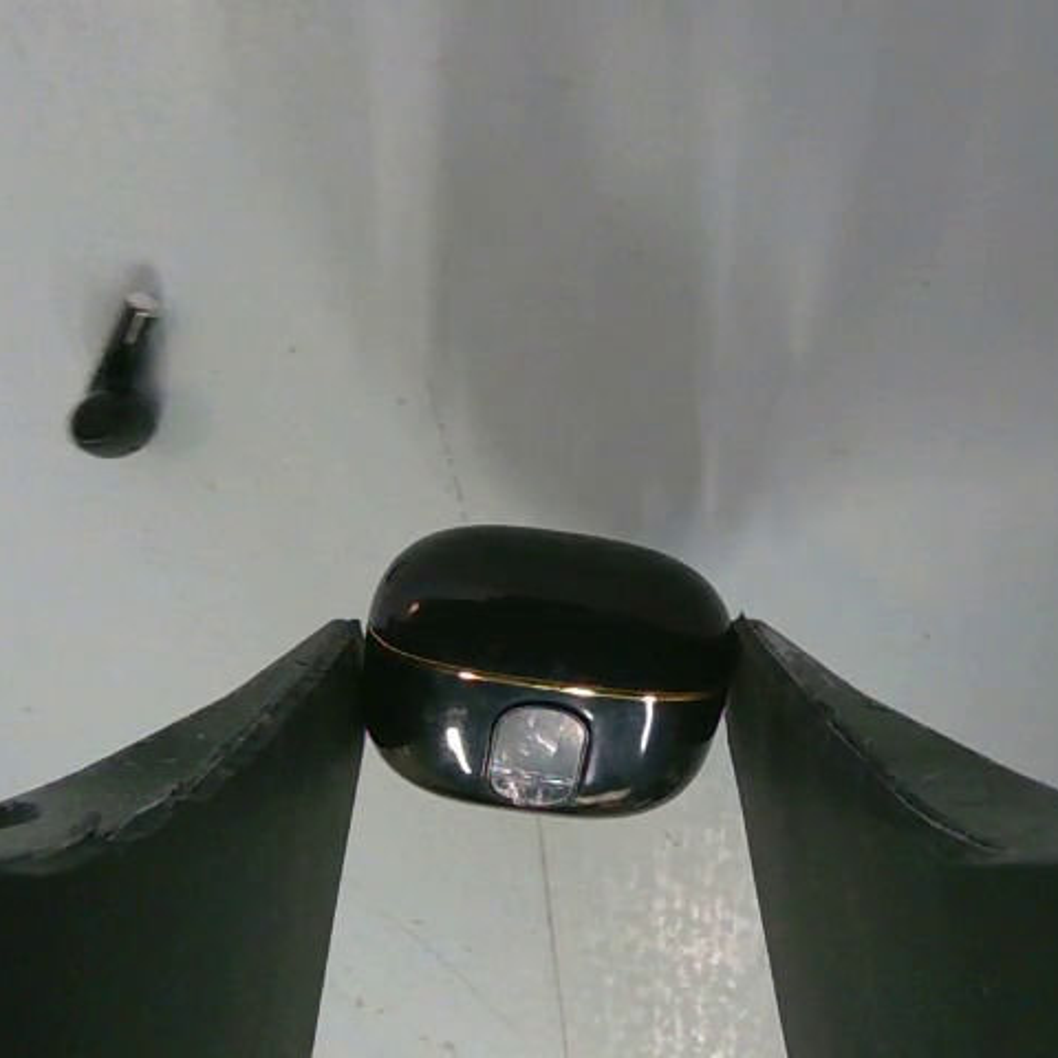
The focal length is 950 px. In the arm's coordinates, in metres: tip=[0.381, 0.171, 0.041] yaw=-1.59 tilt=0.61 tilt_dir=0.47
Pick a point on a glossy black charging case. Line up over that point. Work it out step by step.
Glossy black charging case: at (552, 644)
Spot straight below the gripper: (547, 641)
Offset right in the image ≈ 0.007 m
Offset up in the image ≈ 0.009 m
Image right, in the arm's axes = (cos(yaw), sin(yaw)) = (cos(-1.59), sin(-1.59)) = (-0.019, -1.000)
Image up, in the arm's axes = (-sin(yaw), cos(yaw)) = (1.000, -0.019)
Move = offset right × image right + offset up × image up = 0.007 × (-0.019, -1.000) + 0.009 × (1.000, -0.019) = (0.009, -0.007) m
New position = tip + move = (0.381, 0.171) + (0.009, -0.007) = (0.390, 0.164) m
Distance to move = √(0.009² + (-0.007)²) = 0.011 m
Lined up before moving (within 0.02 m)? 0.011 < 0.02, so yes
